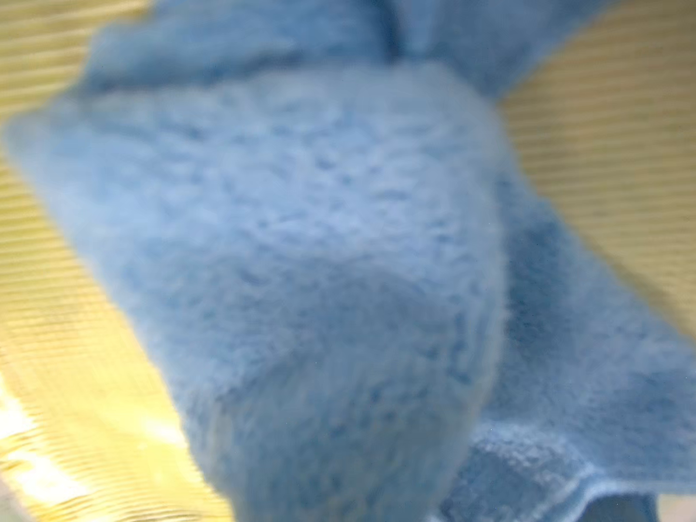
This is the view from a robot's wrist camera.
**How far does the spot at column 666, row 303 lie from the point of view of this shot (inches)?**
3.1

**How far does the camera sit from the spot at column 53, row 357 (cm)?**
10.6

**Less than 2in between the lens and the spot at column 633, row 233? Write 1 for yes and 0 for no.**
0

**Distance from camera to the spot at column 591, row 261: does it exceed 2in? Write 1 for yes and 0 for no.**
1

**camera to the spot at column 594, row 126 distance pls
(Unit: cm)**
6.7

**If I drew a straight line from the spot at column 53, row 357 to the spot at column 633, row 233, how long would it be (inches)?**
7.3

